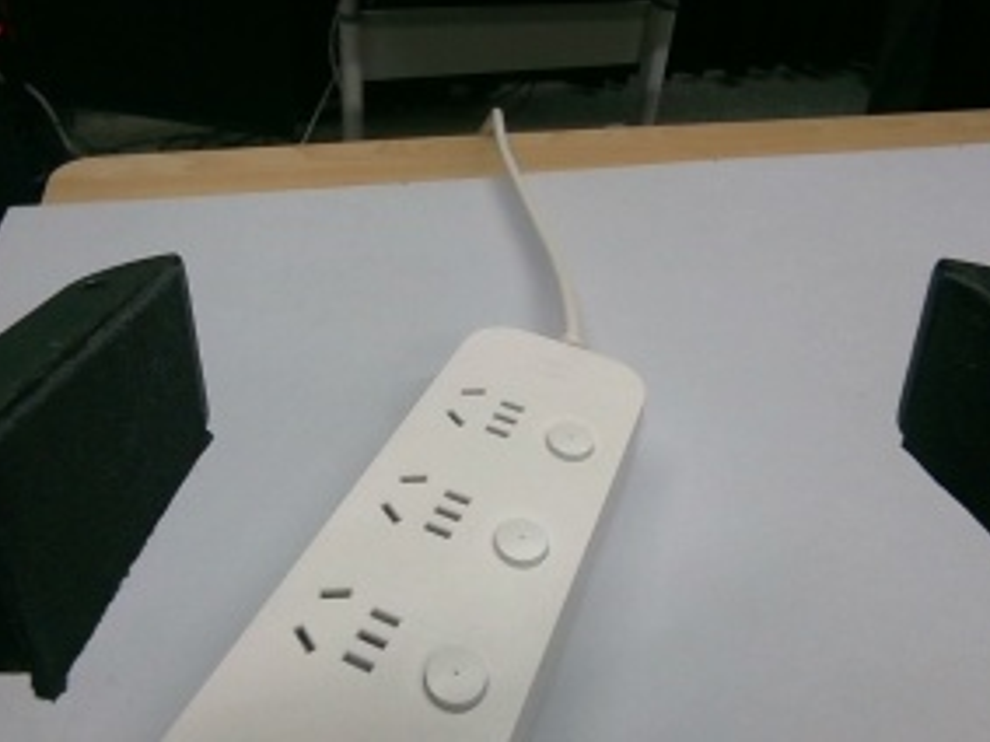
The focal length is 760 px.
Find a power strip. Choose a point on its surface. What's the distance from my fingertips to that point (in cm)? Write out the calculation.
Where the fingertips would meet: at (564, 335), depth ≈ 11.2 cm
Power strip: at (390, 649), depth ≈ 18.0 cm
Forward = object depth - fingertip depth = 18.0 - 11.2 = 6.8 cm
Right of the fingertips ≈ -3.5 cm
Down from the fingertips ≈ 7.6 cm
Total distance = sqrt(forward^2 + right^2 + down^2) = sqrt(6.8^2 + (-3.5)^2 + 7.6^2) = 10.8 cm
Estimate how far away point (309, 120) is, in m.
2.111
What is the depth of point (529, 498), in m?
0.221
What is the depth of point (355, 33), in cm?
168.7
